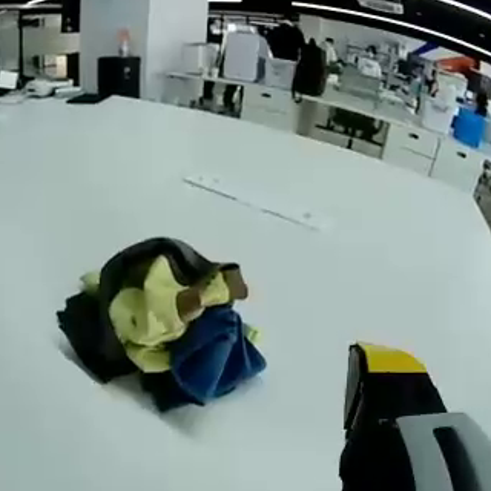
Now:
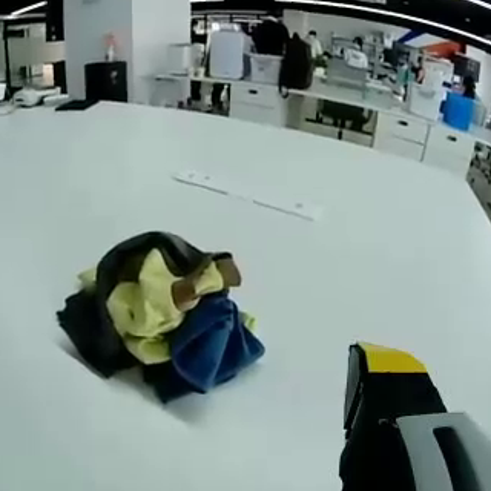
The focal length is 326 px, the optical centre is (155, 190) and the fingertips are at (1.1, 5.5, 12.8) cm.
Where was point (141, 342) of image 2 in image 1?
[142, 351]
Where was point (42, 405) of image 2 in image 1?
[38, 408]
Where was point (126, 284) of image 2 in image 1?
[130, 290]
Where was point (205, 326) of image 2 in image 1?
[208, 337]
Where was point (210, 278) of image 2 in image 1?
[217, 289]
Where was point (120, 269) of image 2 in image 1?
[124, 275]
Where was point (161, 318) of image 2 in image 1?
[164, 328]
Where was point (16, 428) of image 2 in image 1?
[11, 430]
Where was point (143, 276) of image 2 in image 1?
[148, 284]
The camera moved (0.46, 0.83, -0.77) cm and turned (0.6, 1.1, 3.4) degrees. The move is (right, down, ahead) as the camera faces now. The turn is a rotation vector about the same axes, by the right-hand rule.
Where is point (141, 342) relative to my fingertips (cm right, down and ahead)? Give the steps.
In image 1: (142, 351)
Lens distortion: too large to triangulate
Depth: about 26.0 cm
Right of the camera: about -1.2 cm
Down from the camera: about 13.2 cm
From the fingertips = (right, down, depth) - fingertips = (-1.2, 13.2, 26.0) - (1.1, 5.5, 12.8) = (-2.3, 7.7, 13.2) cm
Would the fingertips close on that exact spot? no
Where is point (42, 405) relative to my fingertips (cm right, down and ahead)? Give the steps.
In image 1: (38, 408)
Lens distortion: too large to triangulate
Depth: about 22.6 cm
Right of the camera: about -9.9 cm
Down from the camera: about 18.8 cm
From the fingertips = (right, down, depth) - fingertips = (-9.9, 18.8, 22.6) - (1.1, 5.5, 12.8) = (-11.0, 13.3, 9.8) cm
Would the fingertips close on that exact spot? no
